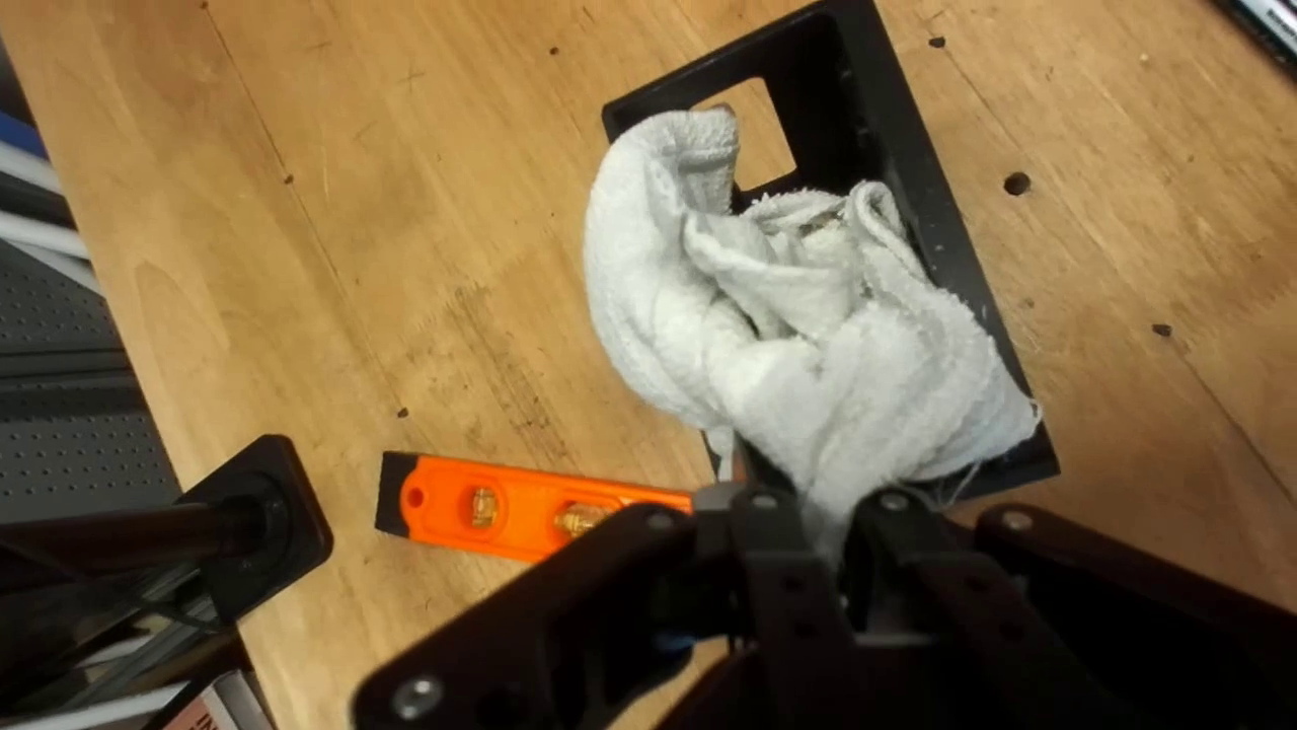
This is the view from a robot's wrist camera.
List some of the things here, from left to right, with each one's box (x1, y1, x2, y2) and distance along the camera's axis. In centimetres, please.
1. black plastic tray: [0, 242, 180, 524]; 101.5 cm
2. orange spirit level: [376, 452, 691, 562]; 34.0 cm

